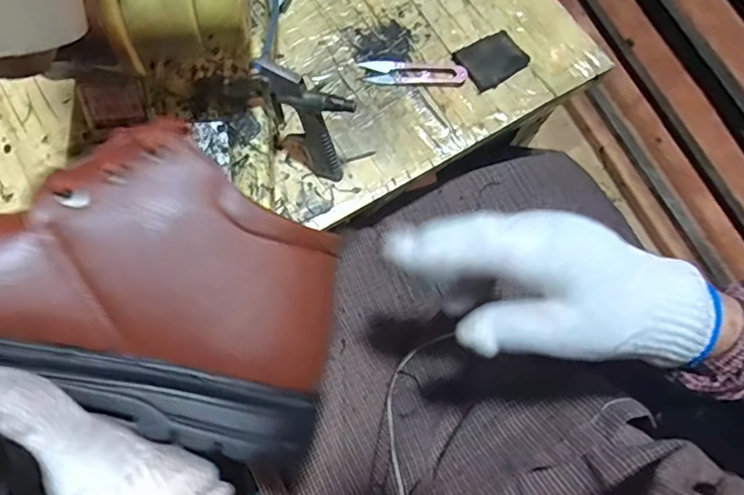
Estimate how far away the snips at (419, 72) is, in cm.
53.7
